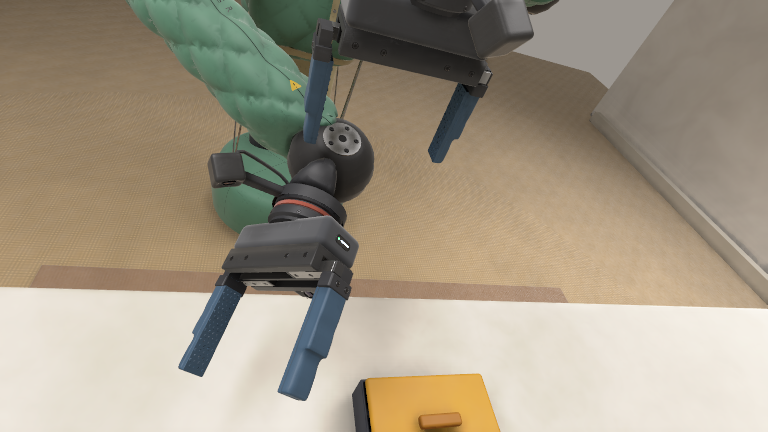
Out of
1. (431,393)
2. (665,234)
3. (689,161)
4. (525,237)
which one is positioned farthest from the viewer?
(689,161)

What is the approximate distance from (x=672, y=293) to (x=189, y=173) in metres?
2.486

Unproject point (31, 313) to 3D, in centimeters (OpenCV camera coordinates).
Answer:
(-34.9, 9.7, 38.7)

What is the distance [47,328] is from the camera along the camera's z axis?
38.2 centimetres

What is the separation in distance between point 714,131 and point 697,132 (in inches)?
4.41

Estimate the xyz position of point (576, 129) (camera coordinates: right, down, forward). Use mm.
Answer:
(1679, -754, 3409)

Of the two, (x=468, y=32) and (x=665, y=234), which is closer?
(x=468, y=32)

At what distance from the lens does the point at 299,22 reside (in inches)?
40.75

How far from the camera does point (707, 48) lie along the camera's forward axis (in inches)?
111.68

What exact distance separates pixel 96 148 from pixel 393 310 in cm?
166.7

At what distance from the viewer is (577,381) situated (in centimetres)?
52.6

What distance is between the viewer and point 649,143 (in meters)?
3.187

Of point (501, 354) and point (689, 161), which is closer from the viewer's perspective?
point (501, 354)

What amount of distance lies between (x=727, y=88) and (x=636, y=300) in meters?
1.852

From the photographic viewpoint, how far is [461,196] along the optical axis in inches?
84.69

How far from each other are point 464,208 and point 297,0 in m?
1.357

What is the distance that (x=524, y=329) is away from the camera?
0.564m

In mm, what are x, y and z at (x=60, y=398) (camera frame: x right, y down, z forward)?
(-286, 161, 346)

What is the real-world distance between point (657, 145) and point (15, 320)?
12.460ft

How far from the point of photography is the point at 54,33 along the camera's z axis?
6.877ft

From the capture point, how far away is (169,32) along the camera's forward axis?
0.381 m

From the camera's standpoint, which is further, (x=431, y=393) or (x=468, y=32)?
(x=431, y=393)

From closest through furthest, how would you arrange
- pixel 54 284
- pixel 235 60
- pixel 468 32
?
pixel 468 32 → pixel 235 60 → pixel 54 284
